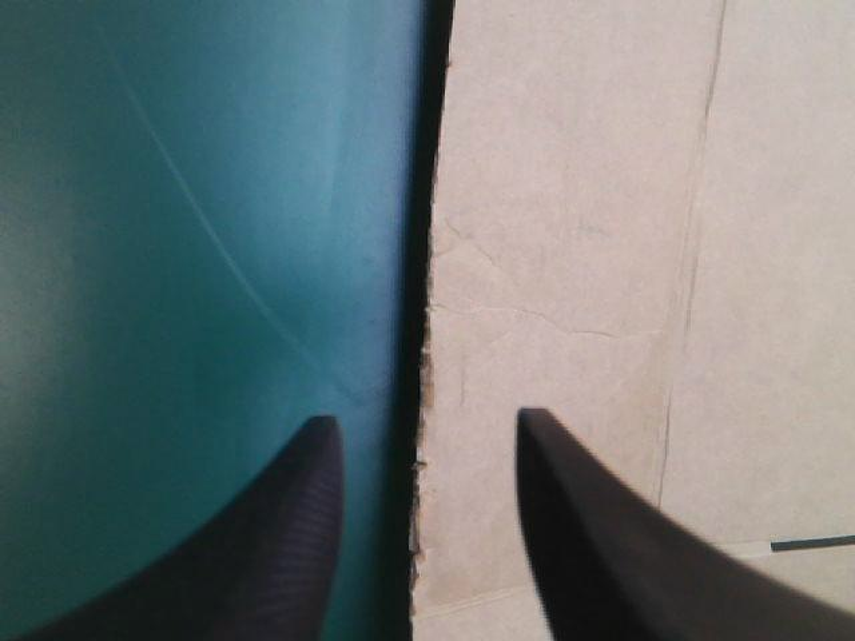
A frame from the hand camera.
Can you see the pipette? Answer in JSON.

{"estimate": false}

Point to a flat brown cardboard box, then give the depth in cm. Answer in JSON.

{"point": [575, 267], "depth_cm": 22.4}

